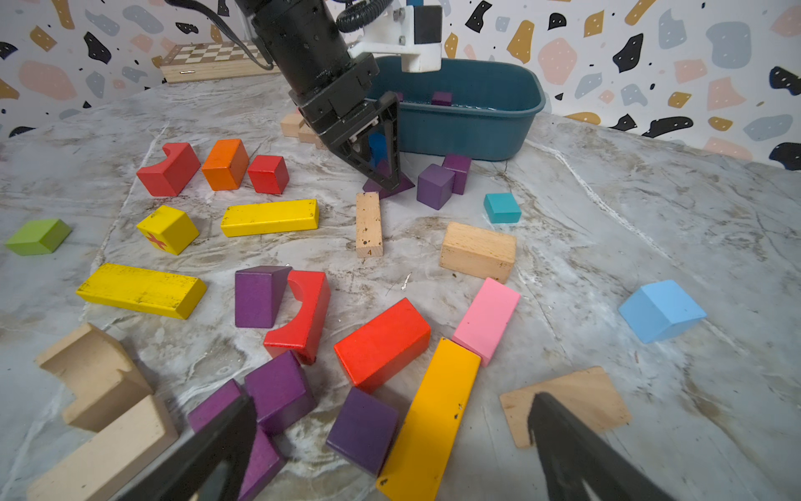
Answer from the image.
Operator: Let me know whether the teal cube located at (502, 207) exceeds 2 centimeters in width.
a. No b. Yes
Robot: b
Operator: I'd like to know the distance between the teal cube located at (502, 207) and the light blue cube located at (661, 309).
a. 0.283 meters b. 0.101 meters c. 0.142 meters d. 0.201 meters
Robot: c
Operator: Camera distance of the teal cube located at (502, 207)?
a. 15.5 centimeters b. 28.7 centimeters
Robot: b
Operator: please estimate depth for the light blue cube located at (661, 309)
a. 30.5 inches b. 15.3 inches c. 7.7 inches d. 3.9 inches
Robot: c
